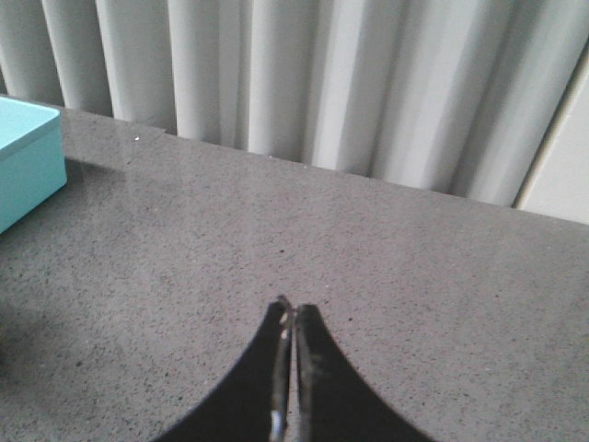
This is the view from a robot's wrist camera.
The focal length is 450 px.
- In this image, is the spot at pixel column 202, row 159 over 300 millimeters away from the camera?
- yep
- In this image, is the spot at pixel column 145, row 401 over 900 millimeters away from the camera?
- nope
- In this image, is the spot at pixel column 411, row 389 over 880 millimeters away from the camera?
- nope
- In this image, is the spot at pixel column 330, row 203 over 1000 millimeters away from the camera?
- nope
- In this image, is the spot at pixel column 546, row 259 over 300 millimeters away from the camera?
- yep
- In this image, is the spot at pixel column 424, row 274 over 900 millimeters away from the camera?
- nope
